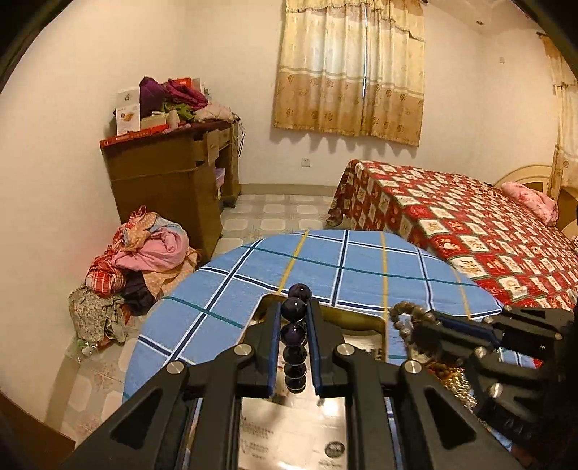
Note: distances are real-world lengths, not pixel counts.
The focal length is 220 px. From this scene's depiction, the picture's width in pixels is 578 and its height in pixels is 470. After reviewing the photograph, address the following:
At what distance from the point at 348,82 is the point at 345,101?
0.675 ft

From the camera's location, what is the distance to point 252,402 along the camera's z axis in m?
0.182

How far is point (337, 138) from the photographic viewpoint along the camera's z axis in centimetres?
194.1

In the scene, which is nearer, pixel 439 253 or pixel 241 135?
pixel 439 253

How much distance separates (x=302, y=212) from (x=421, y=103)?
1.701 metres

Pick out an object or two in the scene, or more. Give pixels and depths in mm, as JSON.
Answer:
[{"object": "brown wooden desk", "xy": [170, 174], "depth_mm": 943}, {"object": "red patterned cover", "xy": [470, 224], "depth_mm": 563}]

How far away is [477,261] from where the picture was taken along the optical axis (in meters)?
0.406

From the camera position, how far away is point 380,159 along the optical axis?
2052 mm

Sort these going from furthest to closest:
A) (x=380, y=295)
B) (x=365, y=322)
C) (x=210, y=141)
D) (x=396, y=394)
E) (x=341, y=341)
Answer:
(x=210, y=141), (x=380, y=295), (x=365, y=322), (x=341, y=341), (x=396, y=394)

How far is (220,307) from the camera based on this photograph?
0.917 ft

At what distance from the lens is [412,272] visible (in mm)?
356

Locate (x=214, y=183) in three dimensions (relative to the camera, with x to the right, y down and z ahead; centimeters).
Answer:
(-46.6, -40.0, 125.0)

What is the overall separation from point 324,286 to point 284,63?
2.038 m

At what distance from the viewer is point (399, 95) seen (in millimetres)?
1579

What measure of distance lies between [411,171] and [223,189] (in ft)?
4.889

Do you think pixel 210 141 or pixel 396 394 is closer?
pixel 396 394

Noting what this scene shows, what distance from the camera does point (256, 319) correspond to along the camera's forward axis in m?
0.268

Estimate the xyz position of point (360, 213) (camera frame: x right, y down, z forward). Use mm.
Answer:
(364, -189, 1129)
